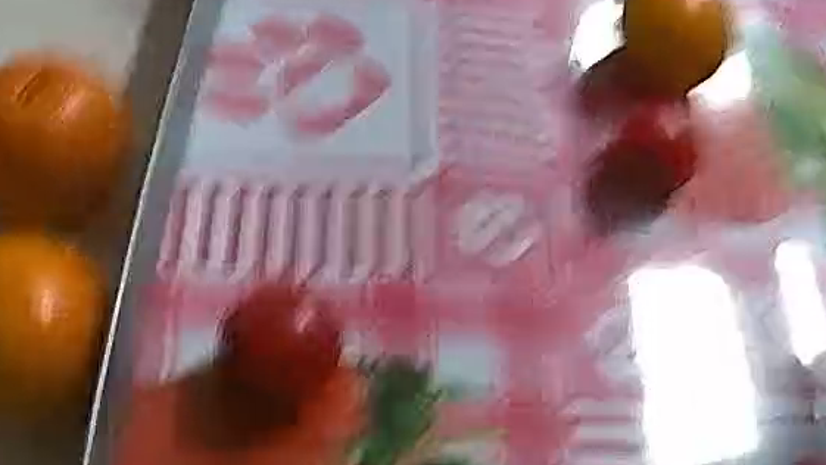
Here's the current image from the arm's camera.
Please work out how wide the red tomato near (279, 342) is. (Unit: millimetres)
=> ~23 mm.
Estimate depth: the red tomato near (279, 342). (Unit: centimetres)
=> ~16.8 cm.
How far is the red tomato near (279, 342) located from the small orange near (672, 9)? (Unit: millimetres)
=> ~132 mm.
